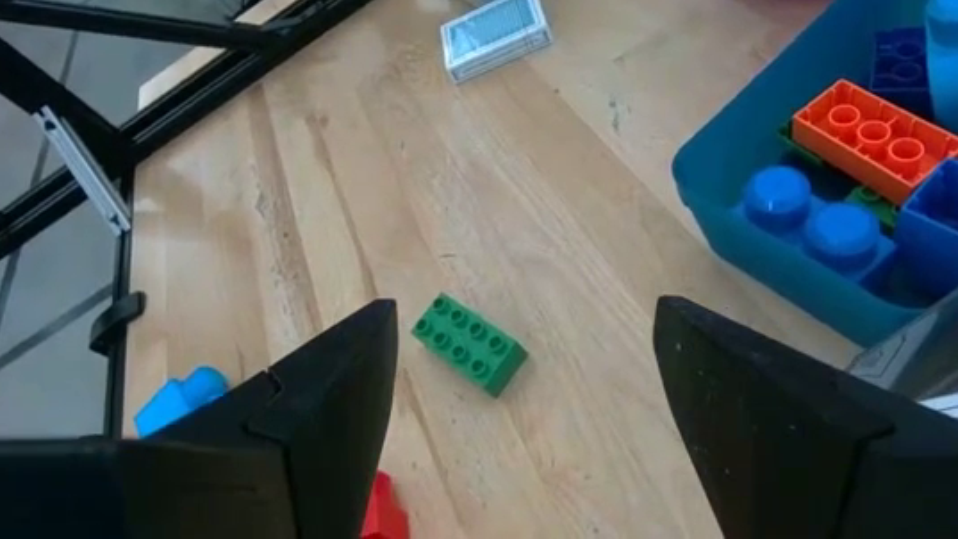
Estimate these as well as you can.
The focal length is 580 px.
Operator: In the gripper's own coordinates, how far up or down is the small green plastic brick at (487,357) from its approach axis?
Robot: Down by 12.6 cm
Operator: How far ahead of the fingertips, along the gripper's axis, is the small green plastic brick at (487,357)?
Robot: 17.4 cm
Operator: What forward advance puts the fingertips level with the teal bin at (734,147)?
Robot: 19.6 cm
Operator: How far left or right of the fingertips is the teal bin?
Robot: Right by 12.6 cm
